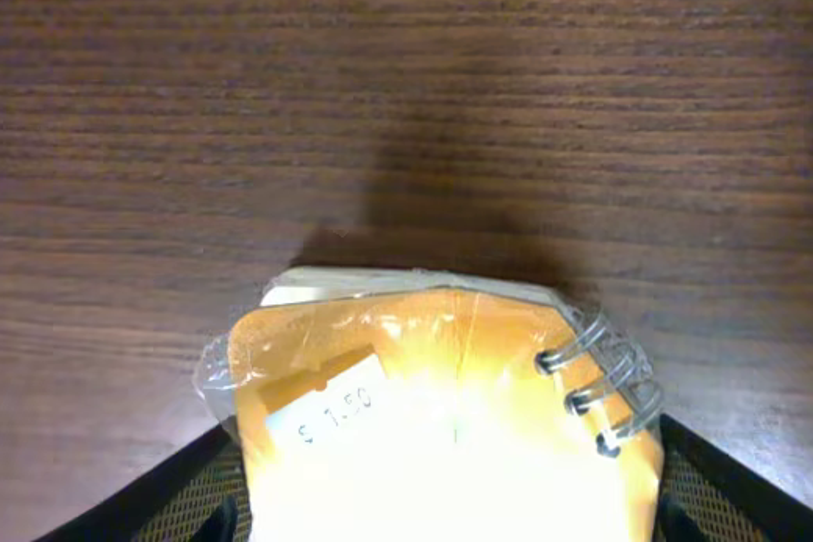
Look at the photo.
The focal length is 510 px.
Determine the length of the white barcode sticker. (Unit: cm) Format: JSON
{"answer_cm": 2.2}
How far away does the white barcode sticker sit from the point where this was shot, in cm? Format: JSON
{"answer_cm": 8.2}
